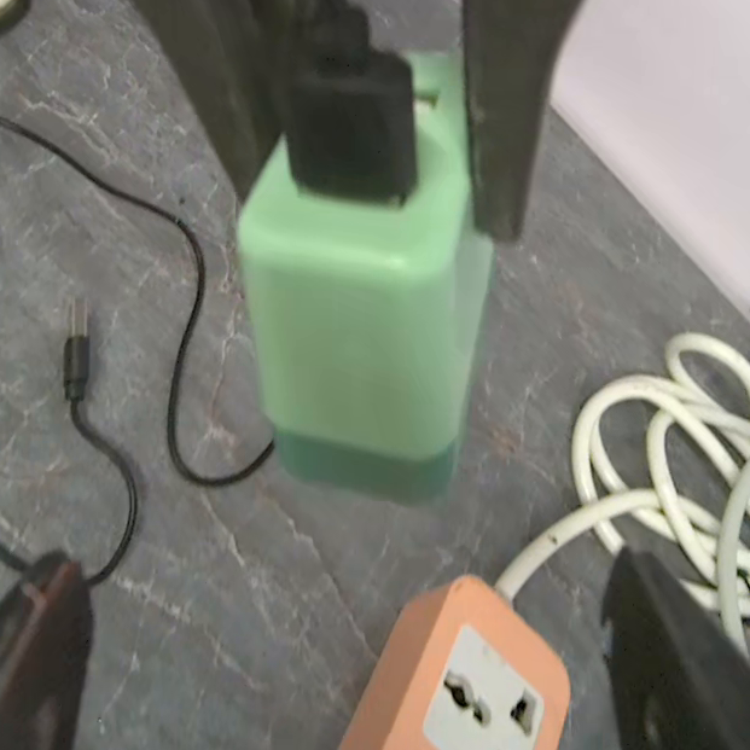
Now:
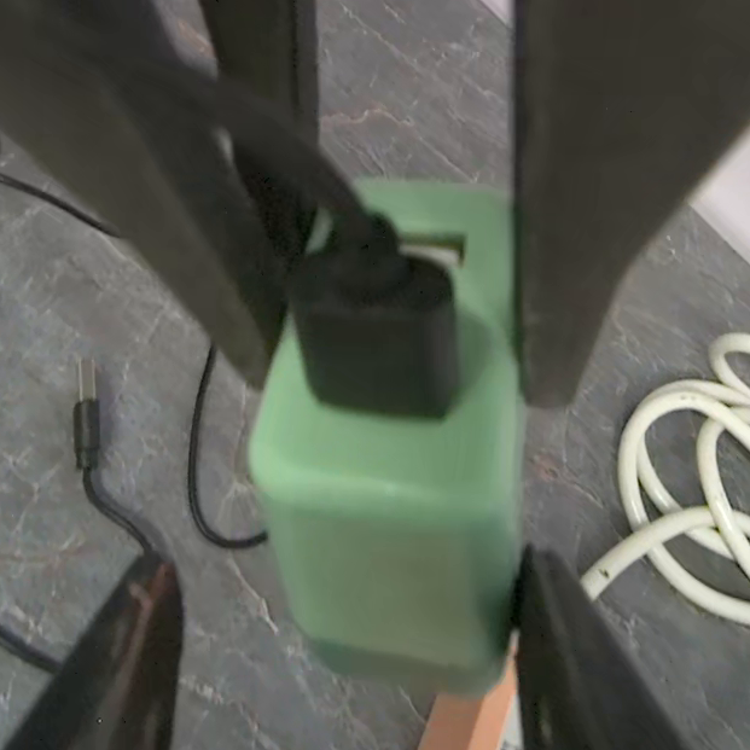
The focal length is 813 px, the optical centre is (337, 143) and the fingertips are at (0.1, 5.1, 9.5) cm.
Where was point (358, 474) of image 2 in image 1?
[328, 242]
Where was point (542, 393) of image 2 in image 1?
[492, 215]
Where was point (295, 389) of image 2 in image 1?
[280, 182]
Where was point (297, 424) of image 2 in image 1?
[280, 206]
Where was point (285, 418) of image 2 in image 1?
[270, 203]
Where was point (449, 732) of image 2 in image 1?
[400, 660]
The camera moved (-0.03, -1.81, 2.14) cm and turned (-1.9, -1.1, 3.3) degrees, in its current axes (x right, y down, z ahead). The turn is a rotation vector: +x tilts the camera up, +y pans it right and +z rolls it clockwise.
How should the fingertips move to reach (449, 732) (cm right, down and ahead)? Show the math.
Same point in image 1: (400, 660)
Lens distortion: small
Corrected for the turn = (400, 660) rotated by (1.9, 1.1, -3.3) degrees = (443, 619)
Disparity in y = 619 − 732 = -113 px
Pixels from centre = 619 − 143 = 476 px
Depth = (focal length × move down − pixels from centre × move ahead) ÷ disparity = (813 × (-1.81) − 476 × 2.14) ÷ (-113) = (-1471.53 − 1018.64) ÷ (-113) = -2490.17 ÷ (-113) = 22.0 cm
Right of the camera ≈ 3.0 cm
Down from the camera ≈ 14.9 cm
Offset = (right, down, depth) − fingertips = (3.0, 14.9, 22.0) − (0.1, 5.1, 9.5) = (2.9, 9.8, 12.5) cm
Between the fingers? no
